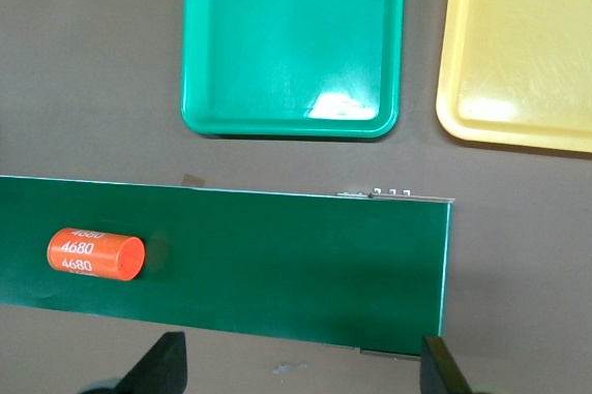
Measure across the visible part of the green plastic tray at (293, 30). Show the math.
Physical size ~ 25.1 cm
Opposite edges: (183, 38), (401, 43)
Size in pixels = sqrt((401 - 183)**2 + (43 - 38)**2) = 218 px
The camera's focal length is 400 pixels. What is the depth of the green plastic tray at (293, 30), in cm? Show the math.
Depth = focal length * physical size / size in pixels = 400 * 25.1 / 218 = 46.1 cm
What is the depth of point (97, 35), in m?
0.51
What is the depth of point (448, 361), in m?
0.13
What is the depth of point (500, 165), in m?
0.44
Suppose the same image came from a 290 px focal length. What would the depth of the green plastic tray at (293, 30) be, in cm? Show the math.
Depth = focal length * physical size / size in pixels = 290 * 25.1 / 218 = 33.4 cm
